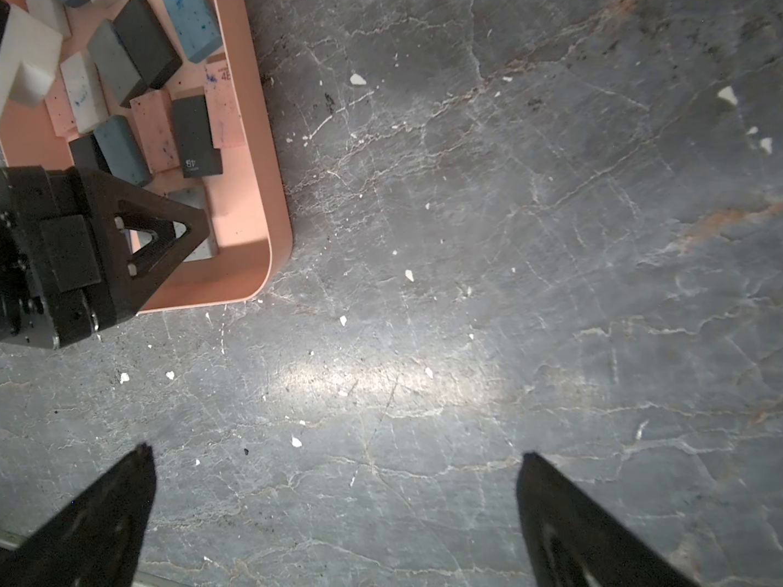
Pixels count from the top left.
If the gripper's lateral error is its position minus the dark grey eraser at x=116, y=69's, with rightward positive in the camera view, is that error positive or negative? positive
In the unaltered camera image, is the dark grey eraser to the right or left of the gripper? left
